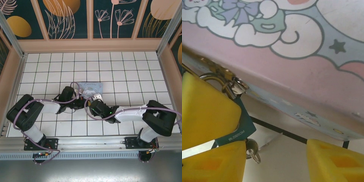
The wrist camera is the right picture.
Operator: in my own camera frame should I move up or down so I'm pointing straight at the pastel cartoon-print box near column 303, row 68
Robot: Up.
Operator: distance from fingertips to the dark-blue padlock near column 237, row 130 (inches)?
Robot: 1.0 inches.
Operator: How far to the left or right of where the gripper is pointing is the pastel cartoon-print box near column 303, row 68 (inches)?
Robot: 0.4 inches to the right.
